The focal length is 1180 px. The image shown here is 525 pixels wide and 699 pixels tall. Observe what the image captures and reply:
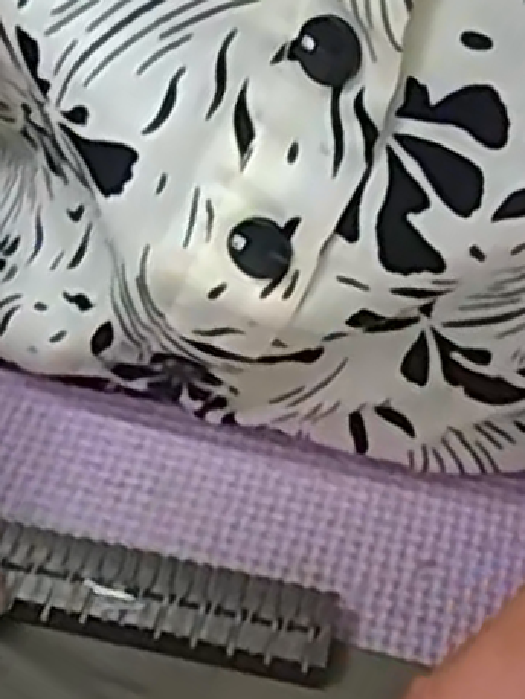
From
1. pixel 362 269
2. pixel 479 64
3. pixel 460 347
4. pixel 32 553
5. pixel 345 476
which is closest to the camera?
pixel 479 64

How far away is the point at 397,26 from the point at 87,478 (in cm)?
15.0

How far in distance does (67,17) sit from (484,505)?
15.4 cm

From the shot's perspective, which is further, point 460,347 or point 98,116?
point 460,347

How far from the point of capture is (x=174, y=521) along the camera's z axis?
287mm

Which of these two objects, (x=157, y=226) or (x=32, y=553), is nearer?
(x=157, y=226)

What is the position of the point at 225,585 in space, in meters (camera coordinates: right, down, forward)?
(-0.008, 0.051, 0.265)

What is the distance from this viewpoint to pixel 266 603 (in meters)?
0.263

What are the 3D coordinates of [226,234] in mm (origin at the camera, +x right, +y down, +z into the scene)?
(-7, -22, 223)

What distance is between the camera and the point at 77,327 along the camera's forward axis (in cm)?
26.3

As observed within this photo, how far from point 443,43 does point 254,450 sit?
0.138m

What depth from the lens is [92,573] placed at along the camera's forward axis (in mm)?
264

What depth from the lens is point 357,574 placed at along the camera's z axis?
0.918ft

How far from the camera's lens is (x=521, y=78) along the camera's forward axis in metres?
0.184

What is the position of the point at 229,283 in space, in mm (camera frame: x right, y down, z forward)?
(-6, -13, 227)

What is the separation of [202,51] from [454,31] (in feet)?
0.167

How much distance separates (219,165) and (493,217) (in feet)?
0.176

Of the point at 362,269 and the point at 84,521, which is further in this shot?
the point at 84,521

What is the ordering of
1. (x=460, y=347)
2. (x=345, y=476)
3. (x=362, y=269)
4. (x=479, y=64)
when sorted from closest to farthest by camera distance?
1. (x=479, y=64)
2. (x=362, y=269)
3. (x=460, y=347)
4. (x=345, y=476)

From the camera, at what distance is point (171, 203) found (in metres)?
0.223

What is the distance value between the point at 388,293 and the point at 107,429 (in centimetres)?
10.9

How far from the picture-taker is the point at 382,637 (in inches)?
10.69

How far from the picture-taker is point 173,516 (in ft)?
0.943
